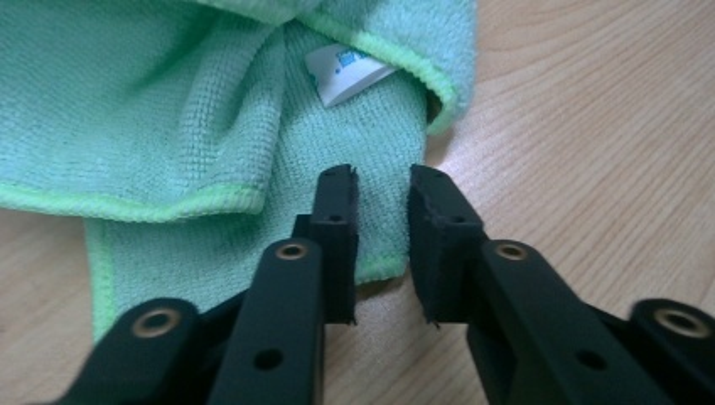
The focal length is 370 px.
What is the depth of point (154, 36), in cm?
10.9
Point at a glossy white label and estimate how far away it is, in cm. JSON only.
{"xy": [346, 71], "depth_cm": 11.1}
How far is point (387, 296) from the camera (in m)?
0.102
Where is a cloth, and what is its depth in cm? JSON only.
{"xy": [169, 108], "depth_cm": 10.5}
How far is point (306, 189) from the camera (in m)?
0.104
